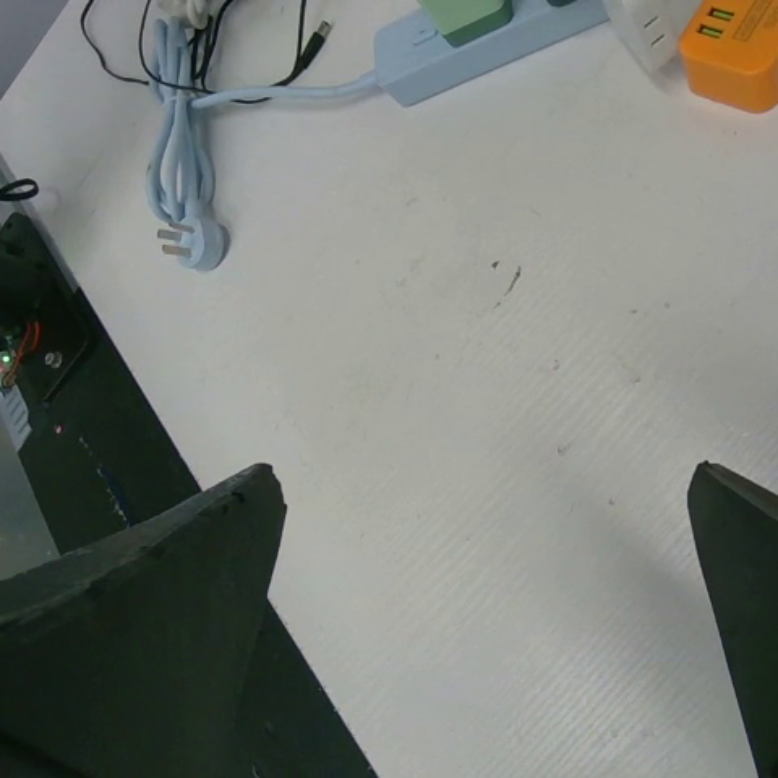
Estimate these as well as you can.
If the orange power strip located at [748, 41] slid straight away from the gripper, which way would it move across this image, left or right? right
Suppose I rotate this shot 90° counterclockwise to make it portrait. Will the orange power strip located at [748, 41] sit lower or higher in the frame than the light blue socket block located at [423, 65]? higher
